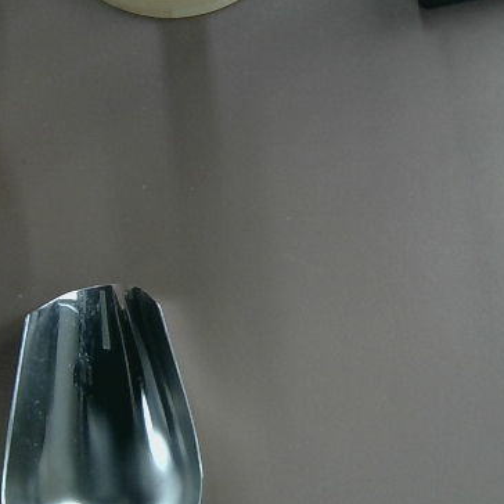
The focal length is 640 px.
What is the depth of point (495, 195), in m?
0.340
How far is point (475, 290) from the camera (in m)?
0.339
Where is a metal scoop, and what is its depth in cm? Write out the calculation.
Location: (101, 477)
Edge pixels: (7, 437), (198, 454)
Span in pixels = √((198 - 7)² + (454 - 437)²) = 192 px
Actual span ≈ 9.4 cm
Depth = focal length · actual span / span in pixels = 640 · 9.4 / 192 = 31.3 cm
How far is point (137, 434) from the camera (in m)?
0.317
